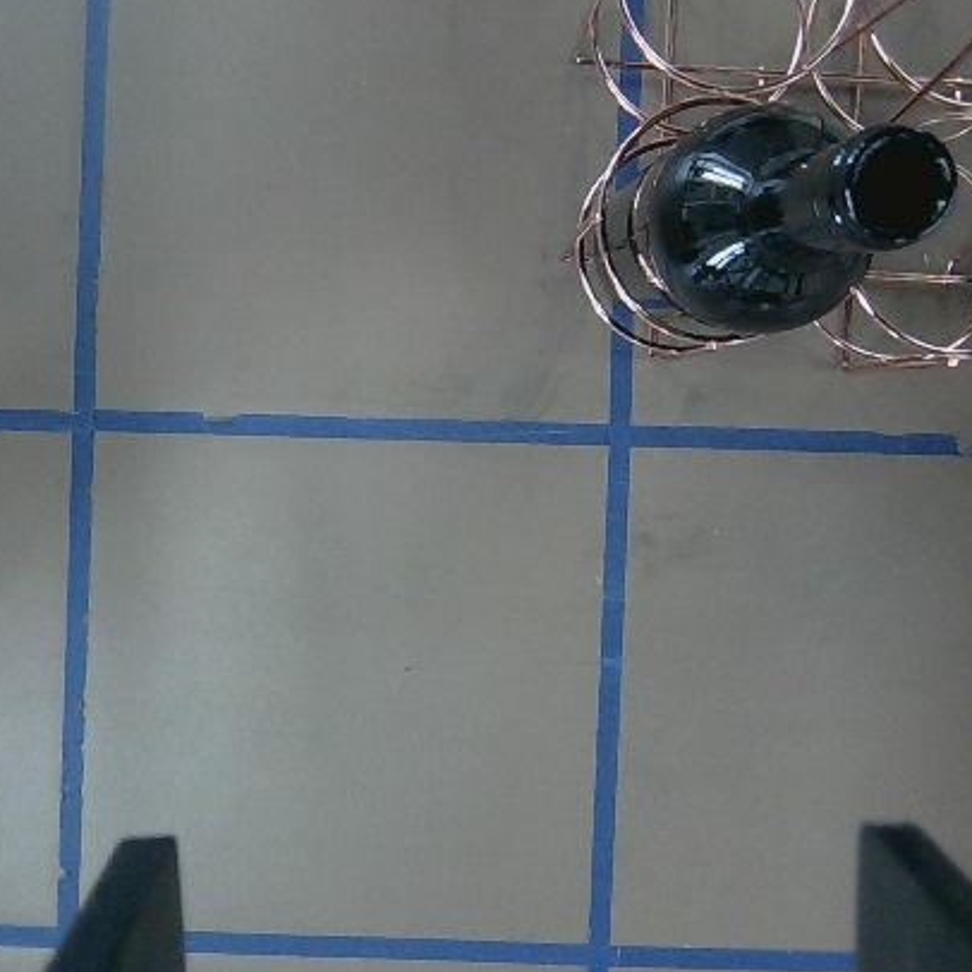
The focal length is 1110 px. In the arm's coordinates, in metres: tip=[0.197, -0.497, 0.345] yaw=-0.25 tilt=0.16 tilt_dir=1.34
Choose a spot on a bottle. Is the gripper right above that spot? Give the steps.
Bottle: at (762, 219)
Where the gripper would land: (462, 605)
Gap right in the image ~ 0.084 m
Gap up in the image ~ 0.127 m
Image right, in the arm's axes = (cos(yaw), sin(yaw)) = (cos(-0.25), sin(-0.25)) = (0.969, -0.247)
Image up, in the arm's axes = (-sin(yaw), cos(yaw)) = (0.247, 0.969)
Move = gap right * image right + gap up * image up = 0.084 * (0.969, -0.247) + 0.127 * (0.247, 0.969) = (0.113, 0.102) m
New position = tip + move = (0.197, -0.497) + (0.113, 0.102) = (0.310, -0.395) m
Length of the move = sqrt(0.113**2 + 0.102**2) = 0.152 m
Lined up (within 0.02 m)? 0.152 >= 0.02, so no
